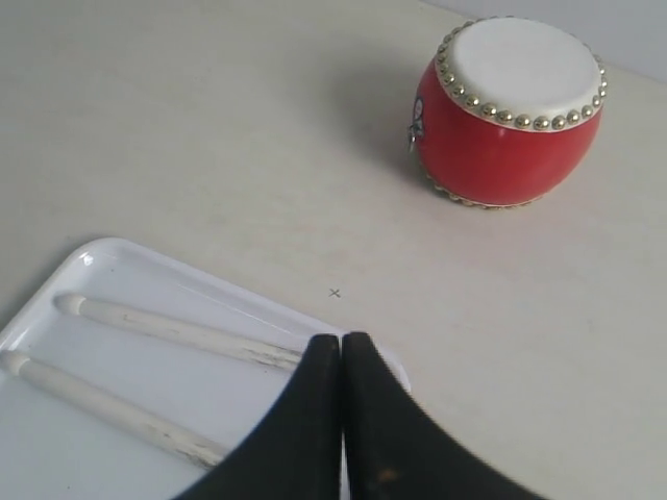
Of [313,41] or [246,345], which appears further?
[313,41]

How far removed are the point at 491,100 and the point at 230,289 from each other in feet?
0.734

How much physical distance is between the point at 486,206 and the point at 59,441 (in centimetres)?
34.3

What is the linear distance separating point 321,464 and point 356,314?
302 mm

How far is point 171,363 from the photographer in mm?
344

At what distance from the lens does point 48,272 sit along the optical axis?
38.1 cm

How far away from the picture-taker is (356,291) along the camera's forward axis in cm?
38.0

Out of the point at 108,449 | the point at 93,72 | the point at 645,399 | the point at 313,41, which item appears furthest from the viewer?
the point at 313,41

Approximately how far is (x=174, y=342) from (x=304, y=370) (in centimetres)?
27.9

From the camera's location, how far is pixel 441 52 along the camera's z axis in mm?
385

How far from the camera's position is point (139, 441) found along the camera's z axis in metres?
0.316

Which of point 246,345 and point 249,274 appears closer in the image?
point 246,345

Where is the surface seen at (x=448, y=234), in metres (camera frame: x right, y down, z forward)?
(0.093, 0.004, 0.411)

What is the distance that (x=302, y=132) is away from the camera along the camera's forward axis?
1.545ft

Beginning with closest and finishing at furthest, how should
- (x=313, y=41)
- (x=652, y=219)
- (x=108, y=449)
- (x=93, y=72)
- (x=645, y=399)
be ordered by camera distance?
1. (x=108, y=449)
2. (x=645, y=399)
3. (x=652, y=219)
4. (x=93, y=72)
5. (x=313, y=41)

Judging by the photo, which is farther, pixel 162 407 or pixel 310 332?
pixel 310 332

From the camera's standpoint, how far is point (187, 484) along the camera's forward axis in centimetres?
30.4

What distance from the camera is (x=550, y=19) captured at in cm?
54.1

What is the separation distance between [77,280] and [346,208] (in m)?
0.209

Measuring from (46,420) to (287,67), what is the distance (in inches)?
14.61

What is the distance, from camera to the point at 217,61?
1.712 feet

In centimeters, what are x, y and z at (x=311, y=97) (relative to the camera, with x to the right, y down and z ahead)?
(-2.0, -12.9, 49.8)

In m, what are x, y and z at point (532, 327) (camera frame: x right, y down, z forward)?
(0.142, 0.069, 0.367)
